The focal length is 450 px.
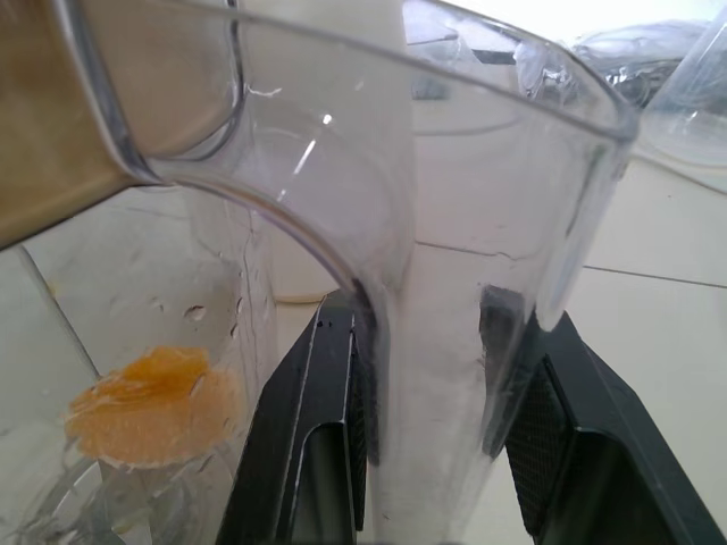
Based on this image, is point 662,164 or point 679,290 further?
point 662,164

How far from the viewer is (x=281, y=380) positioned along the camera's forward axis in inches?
2.58

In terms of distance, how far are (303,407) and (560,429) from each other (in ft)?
0.117

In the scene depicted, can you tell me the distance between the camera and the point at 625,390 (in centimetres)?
6.7

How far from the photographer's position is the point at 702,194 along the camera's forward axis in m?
0.332

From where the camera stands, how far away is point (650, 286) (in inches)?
9.94

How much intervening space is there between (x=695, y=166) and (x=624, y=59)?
0.518ft

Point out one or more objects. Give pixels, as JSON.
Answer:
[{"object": "orange segments", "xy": [153, 404]}]

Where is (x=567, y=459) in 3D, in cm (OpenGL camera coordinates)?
(2.9, -2.6, -6.2)

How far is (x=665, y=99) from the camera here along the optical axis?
0.403 m

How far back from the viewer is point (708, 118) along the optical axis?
0.395m

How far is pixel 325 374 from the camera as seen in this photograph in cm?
6.6

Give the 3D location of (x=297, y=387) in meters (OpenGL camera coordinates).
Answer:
(-0.009, -0.016, -0.064)

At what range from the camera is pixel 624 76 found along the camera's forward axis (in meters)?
0.440

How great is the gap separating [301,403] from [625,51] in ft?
1.783

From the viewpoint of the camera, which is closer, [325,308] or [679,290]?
[325,308]

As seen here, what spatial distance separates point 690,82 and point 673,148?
6.5 centimetres
